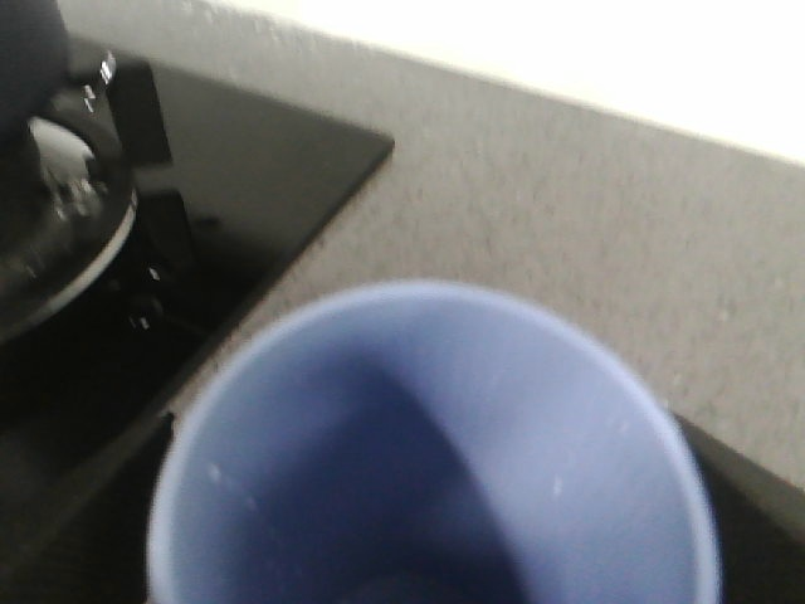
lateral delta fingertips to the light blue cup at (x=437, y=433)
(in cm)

The TCP must translate sideways to align with the light blue cup at (x=437, y=433), by 0.5 centimeters to the right.

